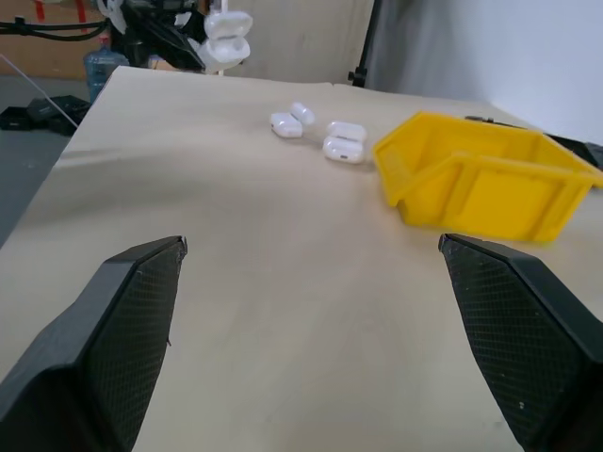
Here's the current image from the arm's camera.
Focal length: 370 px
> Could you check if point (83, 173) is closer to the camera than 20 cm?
no
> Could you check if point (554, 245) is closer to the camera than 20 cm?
no
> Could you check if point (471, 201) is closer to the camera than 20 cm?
no
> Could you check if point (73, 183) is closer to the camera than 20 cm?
no
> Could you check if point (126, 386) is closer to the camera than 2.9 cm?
no
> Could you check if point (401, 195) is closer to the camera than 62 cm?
yes
